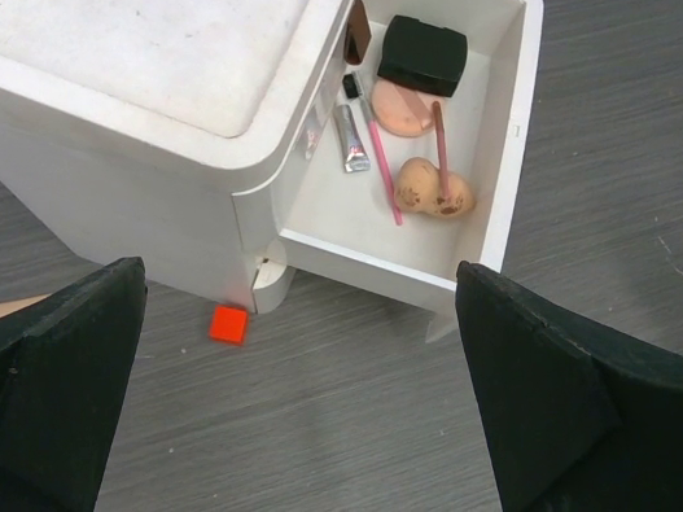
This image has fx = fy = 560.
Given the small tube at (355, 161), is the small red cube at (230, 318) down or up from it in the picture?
down
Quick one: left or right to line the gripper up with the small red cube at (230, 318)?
left
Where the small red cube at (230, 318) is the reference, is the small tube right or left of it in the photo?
right
